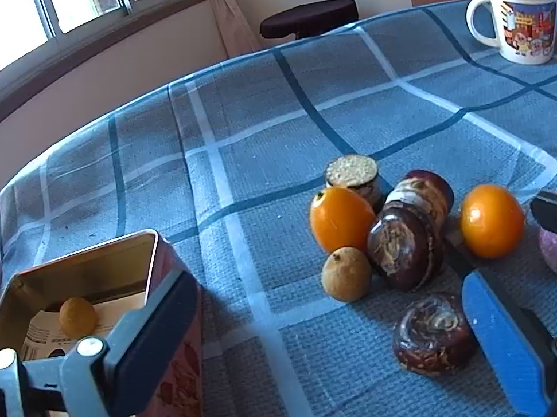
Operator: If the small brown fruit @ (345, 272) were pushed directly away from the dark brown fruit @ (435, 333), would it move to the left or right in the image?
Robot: left
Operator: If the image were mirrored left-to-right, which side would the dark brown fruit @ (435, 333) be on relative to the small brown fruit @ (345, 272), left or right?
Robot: left
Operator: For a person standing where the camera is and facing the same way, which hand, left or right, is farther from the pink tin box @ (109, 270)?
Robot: right
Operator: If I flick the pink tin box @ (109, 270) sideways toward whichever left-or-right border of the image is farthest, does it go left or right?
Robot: right
